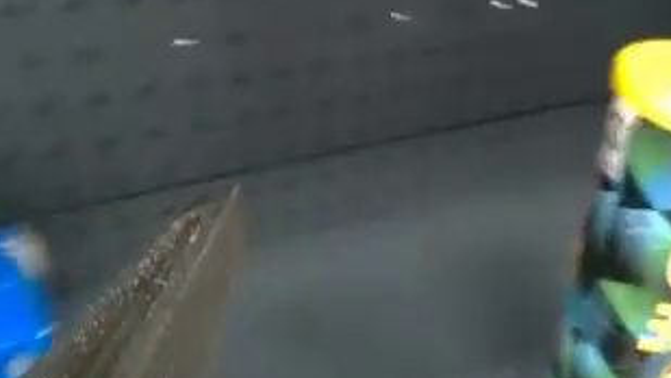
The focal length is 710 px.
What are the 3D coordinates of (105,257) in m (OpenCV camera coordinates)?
(-0.127, 0.040, 0.429)

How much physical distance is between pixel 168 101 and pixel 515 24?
0.233m

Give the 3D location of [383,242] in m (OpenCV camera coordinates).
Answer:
(0.032, 0.034, 0.457)

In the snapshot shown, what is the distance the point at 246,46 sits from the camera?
42.0 cm

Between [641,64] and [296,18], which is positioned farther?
[296,18]

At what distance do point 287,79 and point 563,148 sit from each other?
23.8 cm

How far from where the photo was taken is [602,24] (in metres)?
0.515

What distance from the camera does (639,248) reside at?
21.8cm

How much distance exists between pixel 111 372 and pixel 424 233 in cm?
38.7

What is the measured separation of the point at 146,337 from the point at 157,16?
0.327 metres

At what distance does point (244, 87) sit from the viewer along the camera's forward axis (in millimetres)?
432

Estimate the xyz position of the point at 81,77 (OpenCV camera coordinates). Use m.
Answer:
(-0.125, -0.055, 0.395)

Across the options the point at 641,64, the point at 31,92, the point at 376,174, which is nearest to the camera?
the point at 641,64

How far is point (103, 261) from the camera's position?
428 millimetres

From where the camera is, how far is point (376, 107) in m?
0.472

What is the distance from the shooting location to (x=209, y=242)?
11.2 cm

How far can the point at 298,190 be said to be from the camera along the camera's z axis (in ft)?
1.521

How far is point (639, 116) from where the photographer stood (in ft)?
0.664

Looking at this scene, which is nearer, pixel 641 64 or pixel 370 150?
pixel 641 64

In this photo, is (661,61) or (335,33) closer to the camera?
(661,61)

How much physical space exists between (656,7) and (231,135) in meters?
0.338

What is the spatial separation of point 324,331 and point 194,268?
0.291 metres

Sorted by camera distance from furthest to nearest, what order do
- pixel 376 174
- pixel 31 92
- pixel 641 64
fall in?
pixel 376 174 > pixel 31 92 > pixel 641 64
